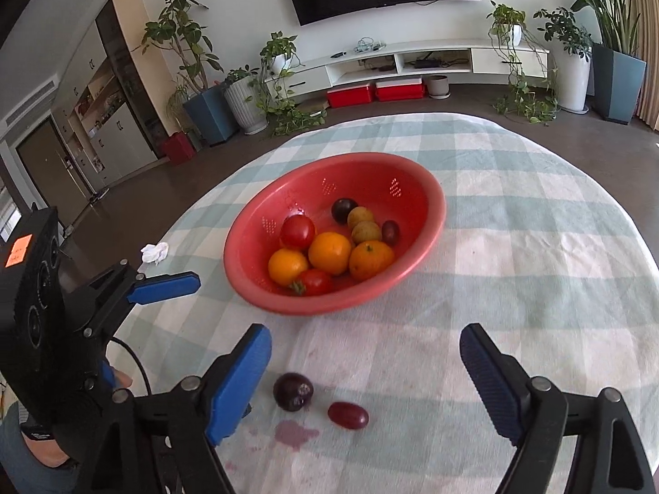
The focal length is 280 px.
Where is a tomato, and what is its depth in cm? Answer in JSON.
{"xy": [299, 229], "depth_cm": 23.3}
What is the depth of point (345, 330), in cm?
21.4
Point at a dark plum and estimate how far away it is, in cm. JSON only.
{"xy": [291, 389], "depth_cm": 16.8}
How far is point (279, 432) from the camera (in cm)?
16.6
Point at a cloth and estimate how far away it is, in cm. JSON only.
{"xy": [539, 257], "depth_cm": 21.3}
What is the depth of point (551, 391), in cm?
6.3
